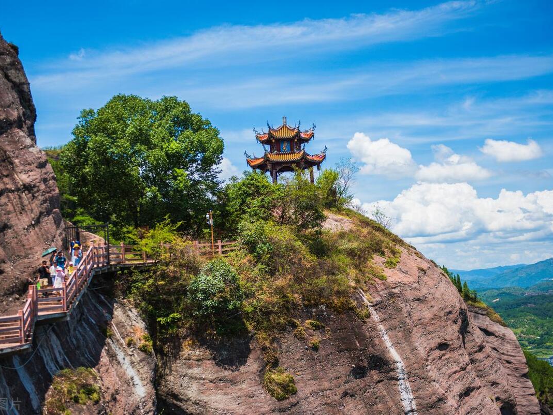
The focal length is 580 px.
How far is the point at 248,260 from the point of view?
107 ft

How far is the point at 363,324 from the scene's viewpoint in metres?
32.0

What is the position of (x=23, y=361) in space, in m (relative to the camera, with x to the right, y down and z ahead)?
(-8.53, 5.18, 19.63)

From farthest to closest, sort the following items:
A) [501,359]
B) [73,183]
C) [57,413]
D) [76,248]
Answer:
[501,359] → [73,183] → [76,248] → [57,413]

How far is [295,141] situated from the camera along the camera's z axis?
1944 inches

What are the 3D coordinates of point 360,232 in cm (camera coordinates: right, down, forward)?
(584, 173, 4063)

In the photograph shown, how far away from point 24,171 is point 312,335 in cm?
1622

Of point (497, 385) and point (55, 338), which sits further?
point (497, 385)

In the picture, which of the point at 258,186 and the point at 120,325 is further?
the point at 258,186

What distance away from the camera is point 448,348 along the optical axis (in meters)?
34.8

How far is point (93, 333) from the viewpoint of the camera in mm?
24985

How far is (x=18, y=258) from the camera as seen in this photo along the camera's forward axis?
21578 mm

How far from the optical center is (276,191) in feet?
129

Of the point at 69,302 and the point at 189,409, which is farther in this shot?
the point at 189,409

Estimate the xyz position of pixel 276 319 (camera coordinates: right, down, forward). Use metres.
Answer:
(0.01, 5.79, 30.00)

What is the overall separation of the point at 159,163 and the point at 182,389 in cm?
1306

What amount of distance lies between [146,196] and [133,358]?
10.5m

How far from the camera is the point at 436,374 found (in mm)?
33031

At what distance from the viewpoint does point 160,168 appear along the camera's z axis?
3425cm

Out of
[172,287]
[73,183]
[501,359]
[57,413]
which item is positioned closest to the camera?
[57,413]

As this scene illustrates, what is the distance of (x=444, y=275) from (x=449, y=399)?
10932 mm

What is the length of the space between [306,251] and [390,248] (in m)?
6.60

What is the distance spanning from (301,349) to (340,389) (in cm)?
289
